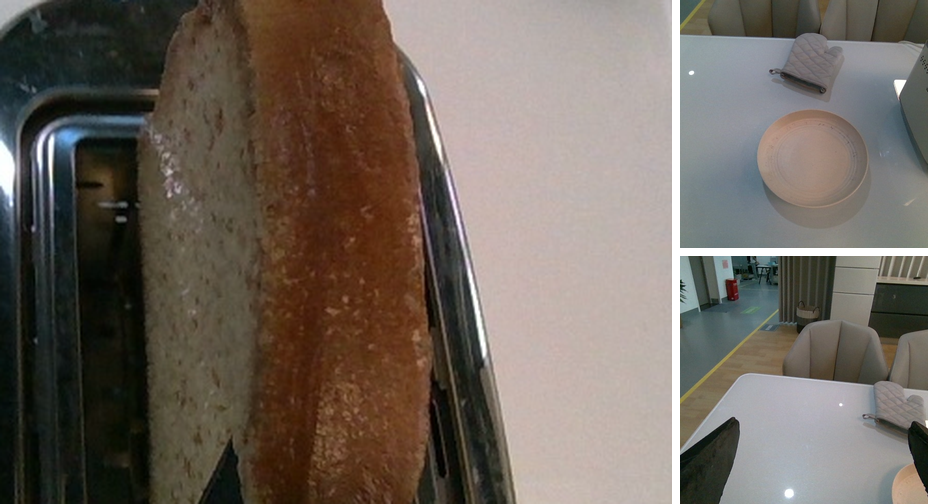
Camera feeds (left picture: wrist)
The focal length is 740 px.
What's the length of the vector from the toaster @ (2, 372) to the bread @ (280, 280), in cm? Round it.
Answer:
around 14 cm
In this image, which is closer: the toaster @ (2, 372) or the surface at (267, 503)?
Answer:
the surface at (267, 503)
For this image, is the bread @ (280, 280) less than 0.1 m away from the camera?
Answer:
yes
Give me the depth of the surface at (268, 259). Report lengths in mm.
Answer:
around 72 mm
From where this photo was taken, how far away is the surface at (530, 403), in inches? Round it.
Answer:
around 18 in
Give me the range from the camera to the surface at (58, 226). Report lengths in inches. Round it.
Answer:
around 8 in
